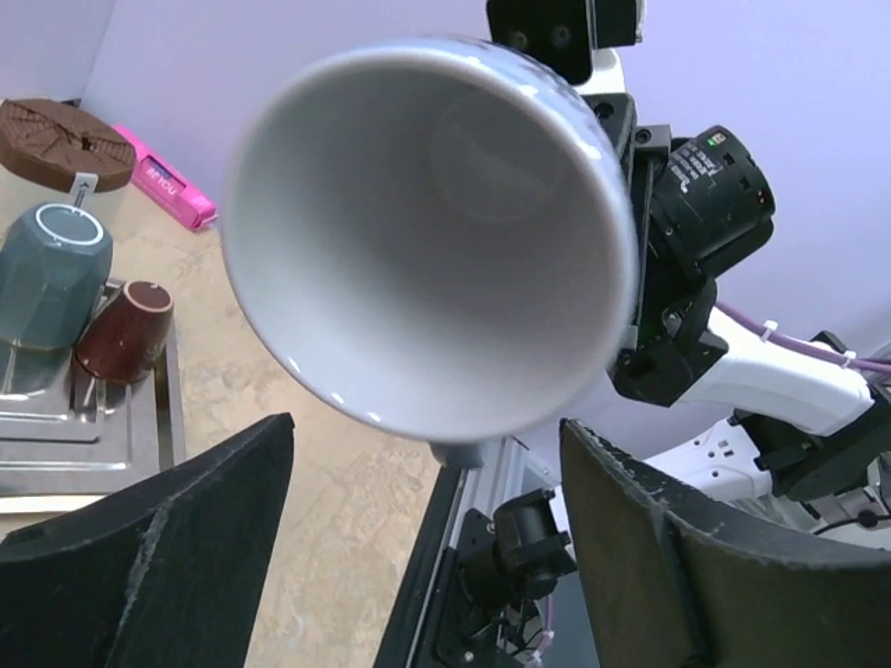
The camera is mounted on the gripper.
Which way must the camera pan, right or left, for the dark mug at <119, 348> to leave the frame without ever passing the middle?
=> right
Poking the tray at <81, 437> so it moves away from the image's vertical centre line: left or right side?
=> right
